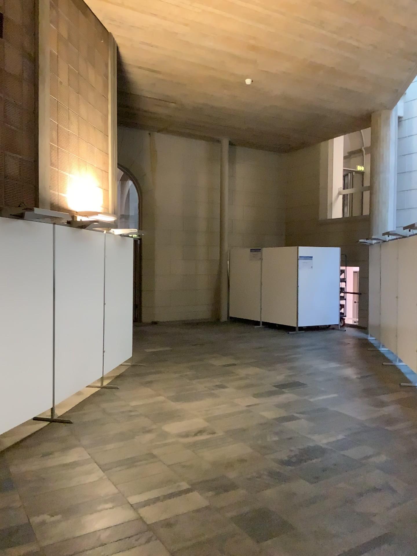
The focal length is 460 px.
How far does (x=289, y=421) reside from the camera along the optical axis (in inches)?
176

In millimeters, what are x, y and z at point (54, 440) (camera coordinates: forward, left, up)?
(3965, 1317, -1451)

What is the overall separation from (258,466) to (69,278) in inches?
104

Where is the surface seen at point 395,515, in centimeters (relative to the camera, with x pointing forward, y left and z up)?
(289, -117, -152)

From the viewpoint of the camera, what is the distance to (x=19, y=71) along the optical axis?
14.4ft

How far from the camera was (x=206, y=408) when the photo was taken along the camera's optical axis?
481cm

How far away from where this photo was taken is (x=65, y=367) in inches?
187

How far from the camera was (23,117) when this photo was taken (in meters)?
4.44

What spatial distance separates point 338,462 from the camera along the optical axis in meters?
3.58

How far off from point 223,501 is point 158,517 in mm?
443

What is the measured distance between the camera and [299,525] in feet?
9.02

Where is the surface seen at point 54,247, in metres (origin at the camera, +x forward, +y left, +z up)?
(4.47, 1.49, 0.24)

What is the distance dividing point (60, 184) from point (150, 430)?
8.87 ft

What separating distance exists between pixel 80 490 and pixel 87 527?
440mm

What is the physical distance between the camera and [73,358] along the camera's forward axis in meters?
4.94

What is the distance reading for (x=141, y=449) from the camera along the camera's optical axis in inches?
149
